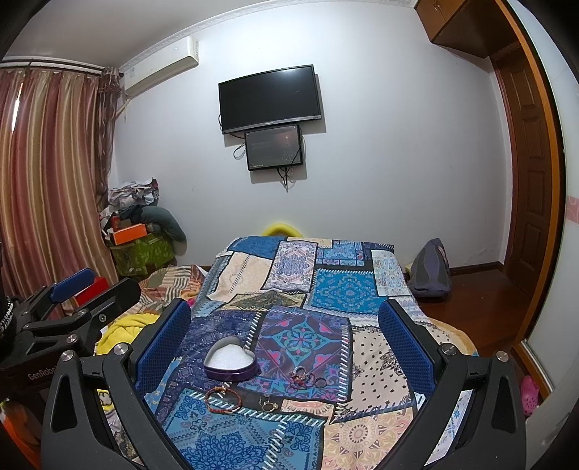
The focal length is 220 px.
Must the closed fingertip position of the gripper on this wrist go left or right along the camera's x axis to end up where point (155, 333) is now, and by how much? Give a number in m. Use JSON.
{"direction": "left", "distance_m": 0.054}

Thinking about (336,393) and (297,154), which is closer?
(336,393)

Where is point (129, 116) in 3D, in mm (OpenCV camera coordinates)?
(-1601, -1282, 1661)

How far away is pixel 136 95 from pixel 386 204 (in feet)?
8.47

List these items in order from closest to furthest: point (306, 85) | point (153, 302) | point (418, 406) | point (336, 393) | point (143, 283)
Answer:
point (418, 406), point (336, 393), point (153, 302), point (143, 283), point (306, 85)

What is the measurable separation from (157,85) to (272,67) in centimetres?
115.3

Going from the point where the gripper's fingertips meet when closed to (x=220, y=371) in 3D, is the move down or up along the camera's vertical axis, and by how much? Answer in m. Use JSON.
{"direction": "down", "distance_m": 0.201}

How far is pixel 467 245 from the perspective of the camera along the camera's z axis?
1.45 m

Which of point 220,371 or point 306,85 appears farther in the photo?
point 306,85

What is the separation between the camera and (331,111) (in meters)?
1.39

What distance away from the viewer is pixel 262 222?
5.685 ft

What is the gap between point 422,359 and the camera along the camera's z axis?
65mm

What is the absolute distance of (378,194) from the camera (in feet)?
4.92

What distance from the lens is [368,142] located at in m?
1.40

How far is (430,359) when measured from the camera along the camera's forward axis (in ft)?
0.20

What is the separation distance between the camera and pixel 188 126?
160.4cm

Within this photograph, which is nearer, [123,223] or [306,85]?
[306,85]

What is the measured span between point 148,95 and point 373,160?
2.15 meters

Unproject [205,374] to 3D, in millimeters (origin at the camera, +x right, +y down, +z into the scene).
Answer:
(-149, 262, 358)

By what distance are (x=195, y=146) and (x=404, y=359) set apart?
192.9 centimetres

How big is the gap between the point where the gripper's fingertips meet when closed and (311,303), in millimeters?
529

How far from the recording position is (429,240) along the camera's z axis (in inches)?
59.67

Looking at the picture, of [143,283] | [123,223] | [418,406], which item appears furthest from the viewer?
[123,223]

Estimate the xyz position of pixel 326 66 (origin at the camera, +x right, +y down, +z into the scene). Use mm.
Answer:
(326, -1288, 1274)

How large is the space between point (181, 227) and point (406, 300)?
183.9 cm

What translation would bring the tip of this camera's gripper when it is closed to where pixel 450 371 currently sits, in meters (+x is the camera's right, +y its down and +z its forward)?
(0.056, 0.009, -0.080)

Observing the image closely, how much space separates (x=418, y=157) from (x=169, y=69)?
7.322ft
